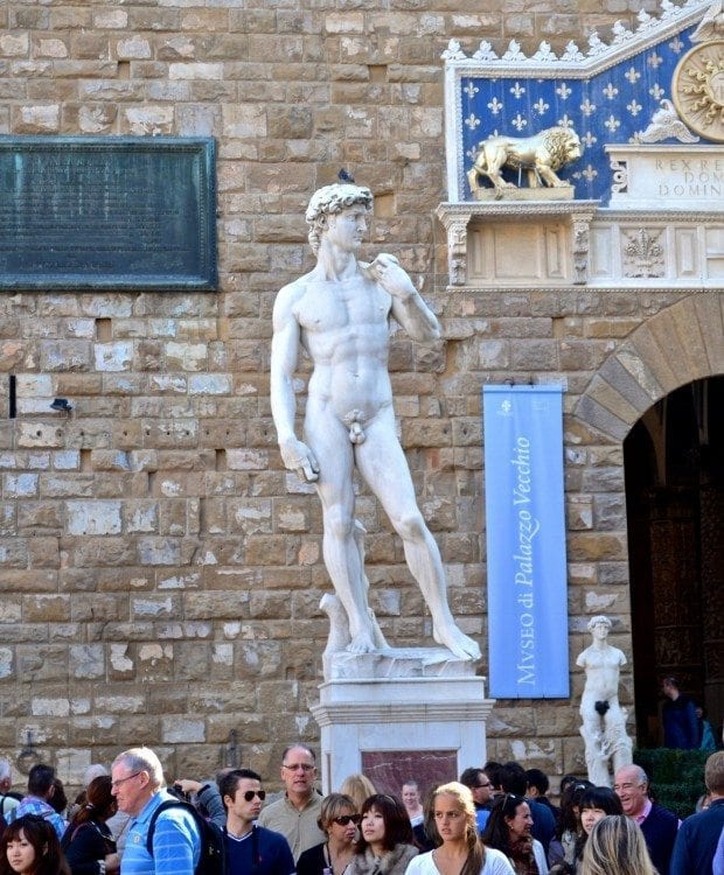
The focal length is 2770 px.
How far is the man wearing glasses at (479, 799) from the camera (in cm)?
1224.2
